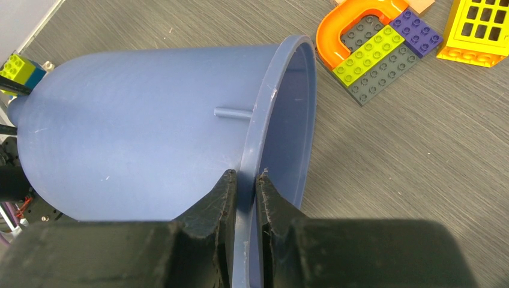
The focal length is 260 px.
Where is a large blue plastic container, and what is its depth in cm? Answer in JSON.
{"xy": [138, 121], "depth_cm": 17.6}
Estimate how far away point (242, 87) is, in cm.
15.7
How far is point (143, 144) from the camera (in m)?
0.171
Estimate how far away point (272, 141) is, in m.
0.280
